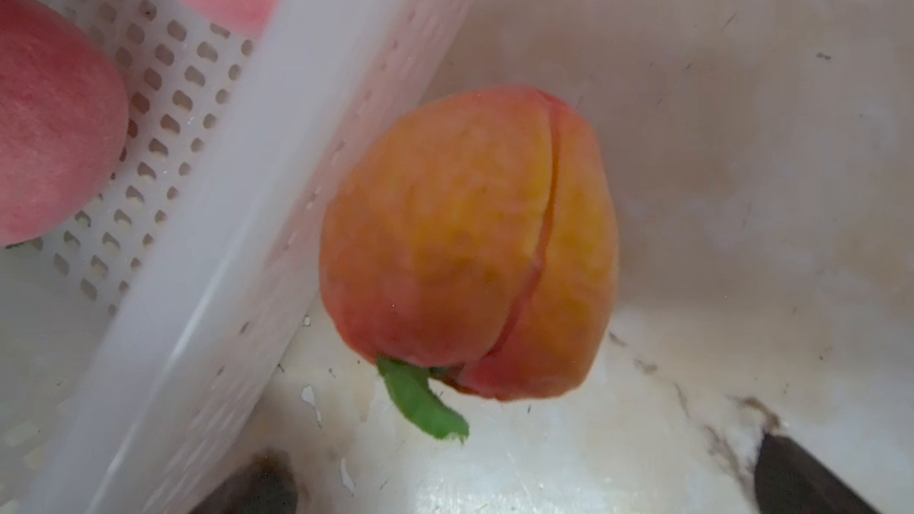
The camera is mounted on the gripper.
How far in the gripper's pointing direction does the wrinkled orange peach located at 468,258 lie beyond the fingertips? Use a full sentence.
The fingertips would draw even with the wrinkled orange peach located at 468,258 after a forward move of 1.8 cm.

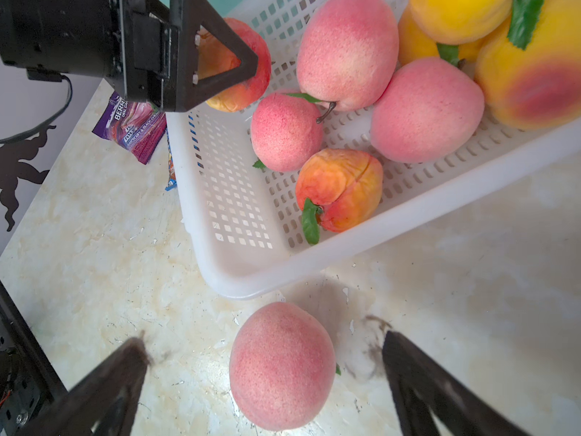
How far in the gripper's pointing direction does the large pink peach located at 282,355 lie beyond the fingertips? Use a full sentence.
The fingertips would draw even with the large pink peach located at 282,355 after a forward move of 4.4 cm.

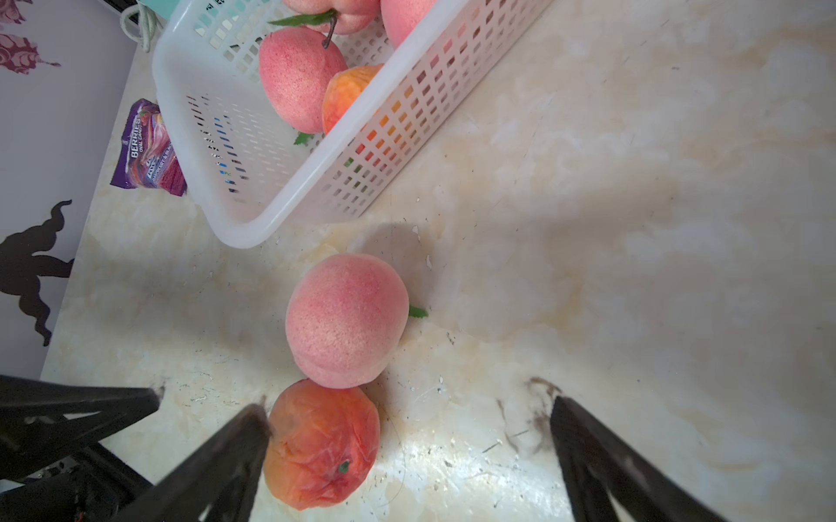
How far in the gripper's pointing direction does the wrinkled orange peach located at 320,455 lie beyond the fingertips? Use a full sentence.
The fingertips would draw even with the wrinkled orange peach located at 320,455 after a forward move of 4.0 cm.

